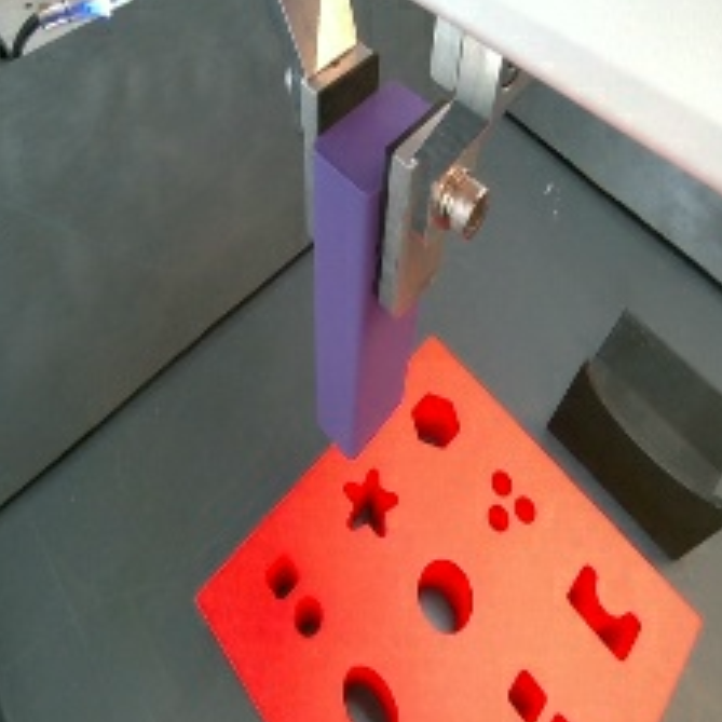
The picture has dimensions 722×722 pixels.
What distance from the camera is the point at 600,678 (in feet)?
1.031

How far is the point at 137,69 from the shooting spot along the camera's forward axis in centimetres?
37.7

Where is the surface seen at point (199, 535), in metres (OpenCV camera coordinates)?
(-0.123, 0.100, 0.381)

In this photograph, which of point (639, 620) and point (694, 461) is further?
point (694, 461)

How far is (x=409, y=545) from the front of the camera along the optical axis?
1.113ft

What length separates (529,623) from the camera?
1.065 feet

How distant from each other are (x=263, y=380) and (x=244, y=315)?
0.057 m

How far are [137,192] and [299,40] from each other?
325 millimetres

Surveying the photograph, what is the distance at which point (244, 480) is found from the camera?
40.2cm

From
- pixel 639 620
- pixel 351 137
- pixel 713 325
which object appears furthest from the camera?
pixel 713 325

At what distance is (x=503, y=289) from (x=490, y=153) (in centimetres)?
15.5

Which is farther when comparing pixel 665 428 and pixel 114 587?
pixel 665 428

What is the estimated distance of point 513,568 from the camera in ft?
1.110

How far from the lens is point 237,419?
1.391 ft

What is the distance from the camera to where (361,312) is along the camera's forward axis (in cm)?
14.9

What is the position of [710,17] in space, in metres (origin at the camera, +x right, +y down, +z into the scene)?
(0.039, -0.029, 0.058)

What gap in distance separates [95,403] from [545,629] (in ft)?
1.169

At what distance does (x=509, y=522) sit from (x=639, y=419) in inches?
6.55

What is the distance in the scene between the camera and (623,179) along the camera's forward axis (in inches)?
21.81

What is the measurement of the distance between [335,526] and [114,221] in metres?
0.247

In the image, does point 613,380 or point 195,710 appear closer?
point 195,710

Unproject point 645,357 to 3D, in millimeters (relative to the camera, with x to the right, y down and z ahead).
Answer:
(246, -2, 448)

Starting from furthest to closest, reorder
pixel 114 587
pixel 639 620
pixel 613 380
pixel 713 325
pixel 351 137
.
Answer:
pixel 713 325
pixel 613 380
pixel 114 587
pixel 639 620
pixel 351 137
